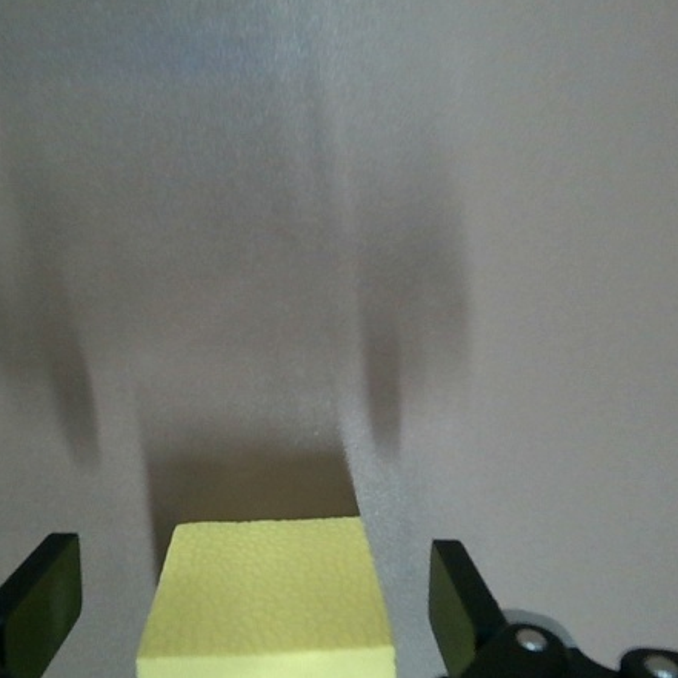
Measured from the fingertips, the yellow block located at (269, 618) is 2.0 centimetres away.
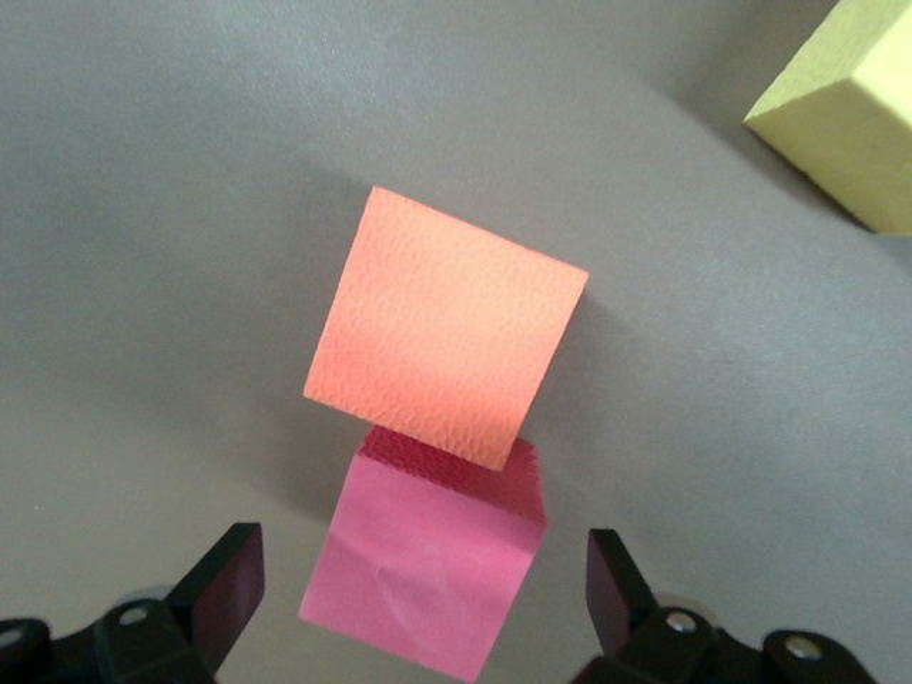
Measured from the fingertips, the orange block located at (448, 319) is 7.2 centimetres away.
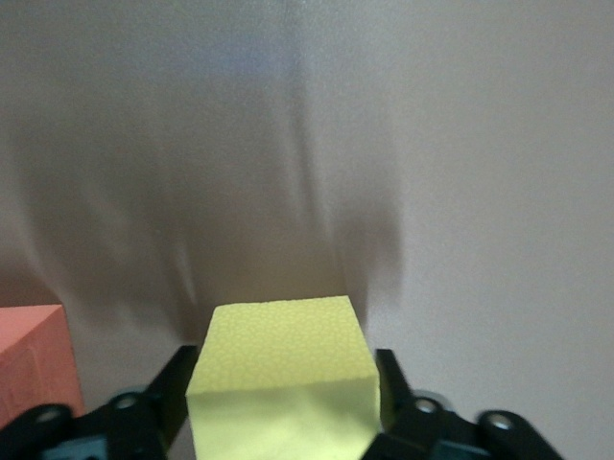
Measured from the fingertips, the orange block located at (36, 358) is 9.8 centimetres away.
